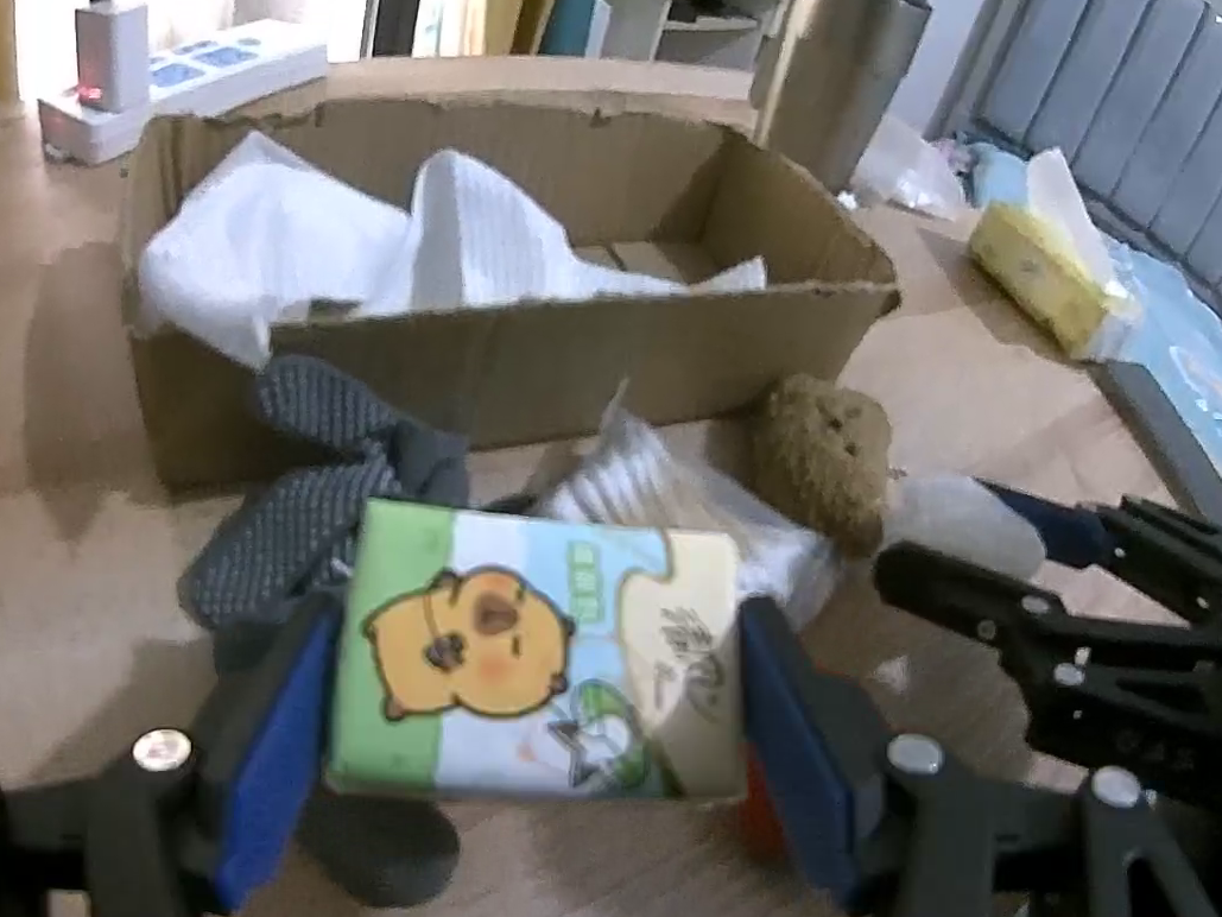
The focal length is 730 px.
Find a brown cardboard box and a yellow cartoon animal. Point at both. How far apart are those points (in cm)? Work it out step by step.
Brown cardboard box: at (653, 193), depth ≈ 32.7 cm
Yellow cartoon animal: at (481, 643), depth ≈ 10.4 cm
Gap in the image plane ≈ 15.5 cm
Depth gap = 32.7 - 10.4 = 22.3 cm
Distance = sqrt(gap in the image plane^2 + depth gap^2) = sqrt(15.5^2 + 22.3^2) = 27.2 cm
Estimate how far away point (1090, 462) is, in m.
0.32
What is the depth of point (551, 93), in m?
0.48
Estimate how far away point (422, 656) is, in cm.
10.2
